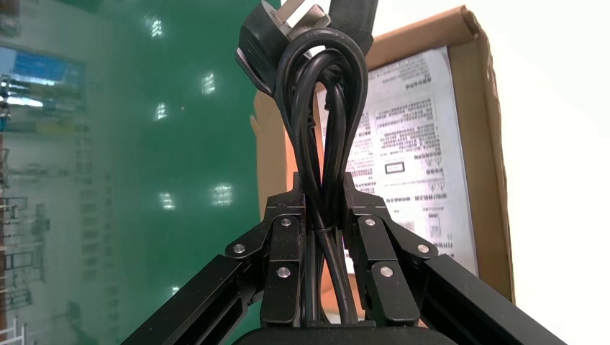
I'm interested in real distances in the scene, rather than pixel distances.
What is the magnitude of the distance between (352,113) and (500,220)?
20.1cm

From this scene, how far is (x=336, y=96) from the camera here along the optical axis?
0.13 m

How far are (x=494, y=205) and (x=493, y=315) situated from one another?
0.710ft

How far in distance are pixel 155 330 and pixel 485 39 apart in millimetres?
294

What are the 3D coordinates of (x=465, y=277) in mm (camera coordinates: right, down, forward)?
(47, 30, 91)

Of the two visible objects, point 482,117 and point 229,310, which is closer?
point 229,310

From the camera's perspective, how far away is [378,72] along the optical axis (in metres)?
0.32

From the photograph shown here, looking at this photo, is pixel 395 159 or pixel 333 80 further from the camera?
pixel 395 159

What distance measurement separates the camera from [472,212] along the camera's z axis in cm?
27.3

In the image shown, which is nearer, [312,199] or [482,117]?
[312,199]

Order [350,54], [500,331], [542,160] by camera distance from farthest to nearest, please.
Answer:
1. [542,160]
2. [350,54]
3. [500,331]

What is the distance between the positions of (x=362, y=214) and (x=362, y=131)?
0.22 m

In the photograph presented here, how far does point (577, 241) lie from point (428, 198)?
0.11 m

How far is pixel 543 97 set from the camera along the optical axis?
0.25 meters

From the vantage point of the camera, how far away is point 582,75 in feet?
0.78

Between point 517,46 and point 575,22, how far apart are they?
0.04 metres

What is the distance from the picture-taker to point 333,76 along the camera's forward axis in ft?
0.43

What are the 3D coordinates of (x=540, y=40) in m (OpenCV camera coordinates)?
(0.191, -0.111, 0.253)

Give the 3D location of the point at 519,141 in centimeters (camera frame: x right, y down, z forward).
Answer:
(17.9, -2.9, 26.0)

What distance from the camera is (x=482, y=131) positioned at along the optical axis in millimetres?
268

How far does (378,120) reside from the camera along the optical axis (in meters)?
0.32

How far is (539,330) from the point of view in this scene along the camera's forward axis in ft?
0.24

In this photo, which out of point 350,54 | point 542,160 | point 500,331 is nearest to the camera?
point 500,331
